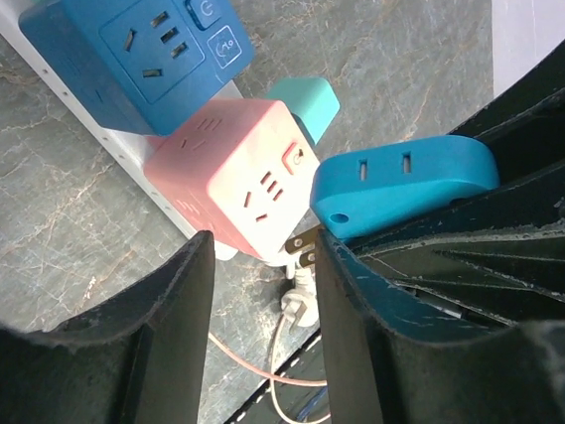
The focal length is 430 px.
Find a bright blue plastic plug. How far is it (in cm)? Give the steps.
Pixel: (380, 185)
Opposite edges: (312, 208), (487, 149)
Size in pixels = √((487 − 312)² + (208 − 149)²) = 185 px
Physical size ≈ 5.2 cm
Depth = focal length × physical size ÷ size in pixels = 430 × 5.2 ÷ 185 = 12.1 cm
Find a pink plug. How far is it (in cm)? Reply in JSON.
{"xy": [231, 168], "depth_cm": 18.9}
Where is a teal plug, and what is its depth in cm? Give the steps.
Pixel: (307, 95)
Opposite edges: (286, 78), (330, 123)
Size in pixels = √((330 − 286)² + (123 − 78)²) = 63 px
Physical size ≈ 3.8 cm
Depth = focal length × physical size ÷ size in pixels = 430 × 3.8 ÷ 63 = 25.9 cm
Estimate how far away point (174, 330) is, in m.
0.080
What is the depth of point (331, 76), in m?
0.364
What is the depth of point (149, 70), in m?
0.157
